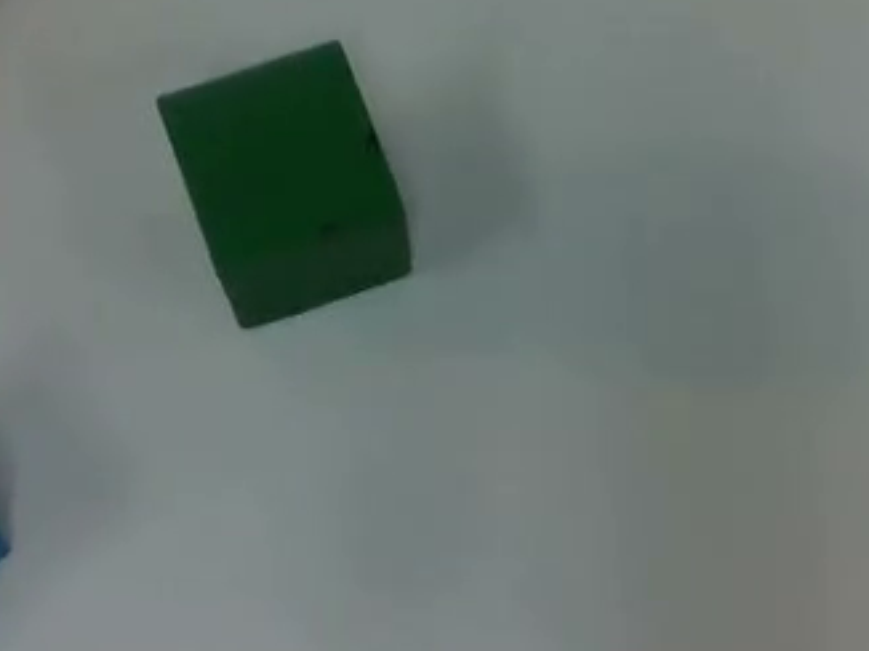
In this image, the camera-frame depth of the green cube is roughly 15.7 inches.
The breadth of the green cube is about 1.9 inches.
